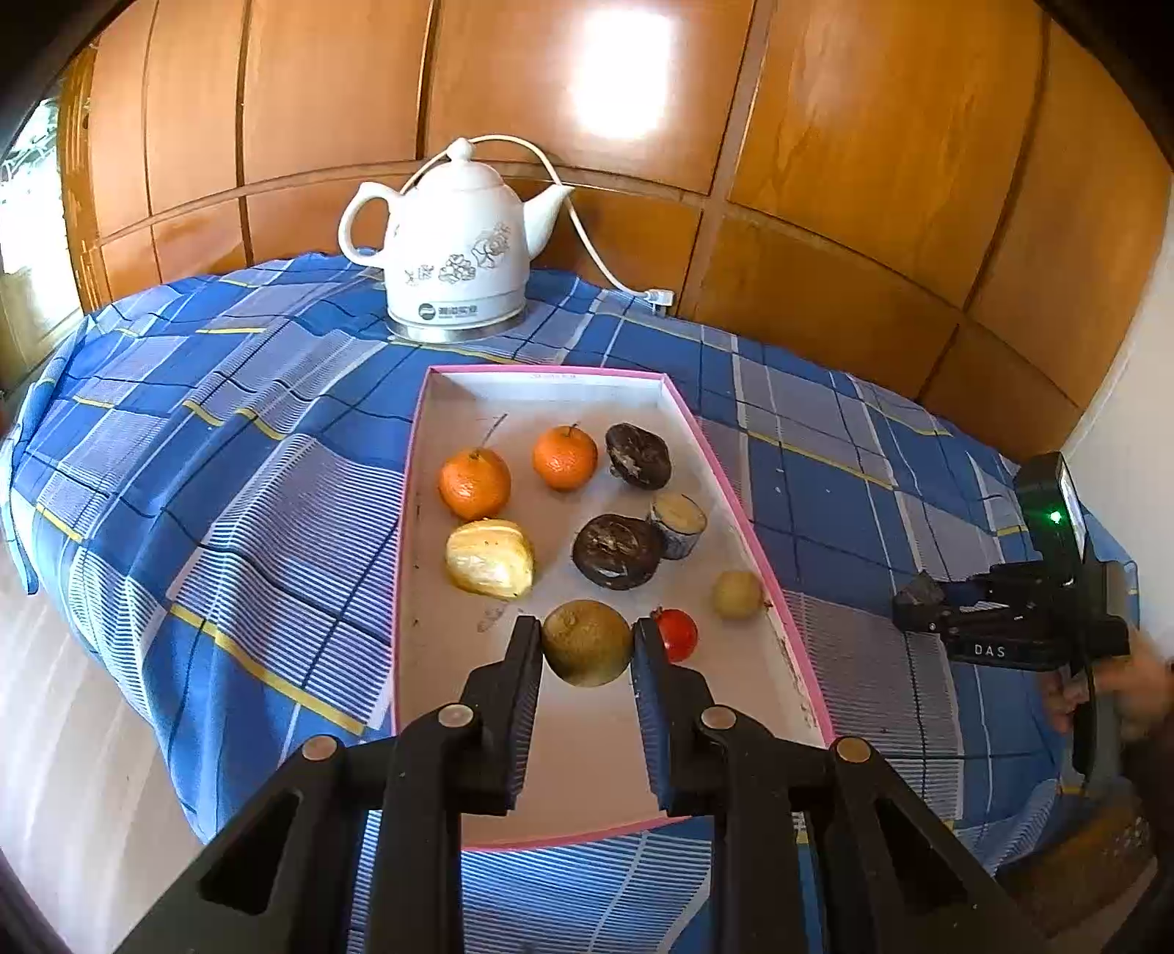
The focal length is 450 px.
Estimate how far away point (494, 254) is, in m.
0.356
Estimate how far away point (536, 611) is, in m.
0.225
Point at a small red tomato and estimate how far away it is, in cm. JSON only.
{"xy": [676, 635], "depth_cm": 20.3}
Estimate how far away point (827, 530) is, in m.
0.311
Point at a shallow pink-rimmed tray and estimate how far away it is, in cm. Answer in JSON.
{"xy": [750, 547], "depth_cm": 24.4}
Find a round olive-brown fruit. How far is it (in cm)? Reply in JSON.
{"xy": [587, 643], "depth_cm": 11.1}
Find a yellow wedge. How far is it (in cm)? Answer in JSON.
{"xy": [489, 559], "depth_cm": 21.5}
